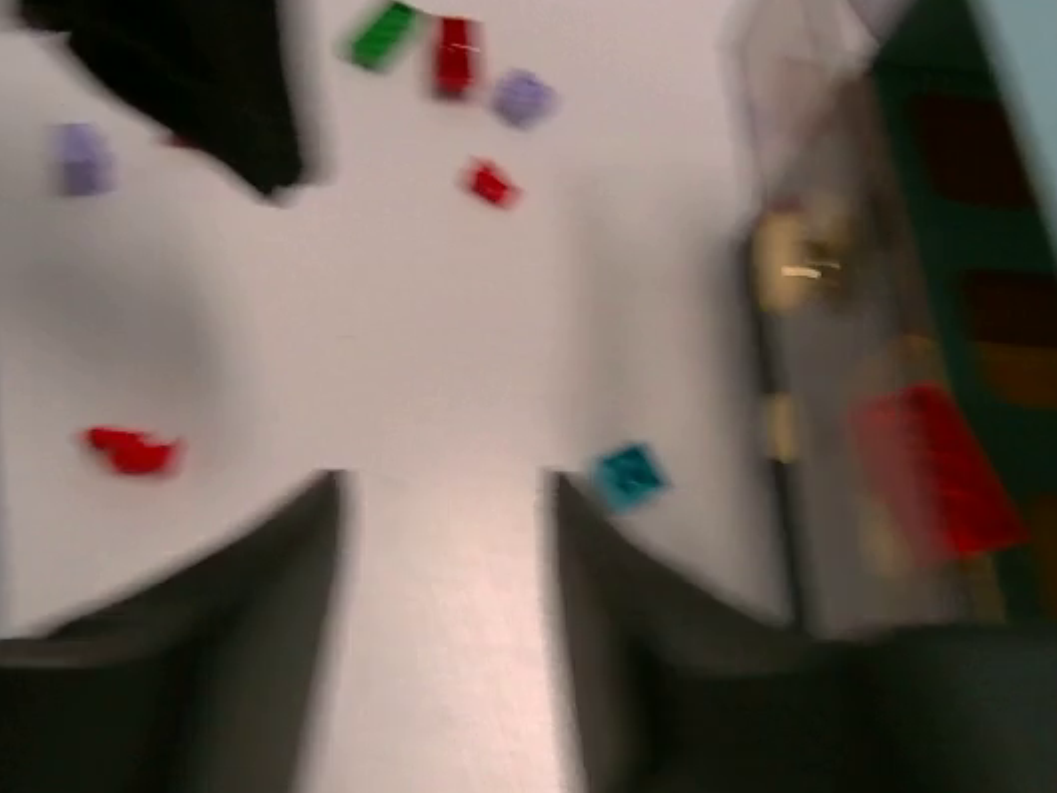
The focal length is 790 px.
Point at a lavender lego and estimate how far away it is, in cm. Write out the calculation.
Location: (522, 100)
Endpoints: (501, 82), (542, 117)
Size in the image = sqrt((542 - 501)**2 + (117 - 82)**2) = 54 px
Physical size ~ 3.8 cm
Depth = focal length * physical size / size in the image = 790 * 3.8 / 54 = 55.6 cm
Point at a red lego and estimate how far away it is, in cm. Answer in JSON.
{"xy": [454, 46], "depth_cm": 56.7}
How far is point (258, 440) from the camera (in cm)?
44.7
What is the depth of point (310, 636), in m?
0.12
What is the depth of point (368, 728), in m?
0.39
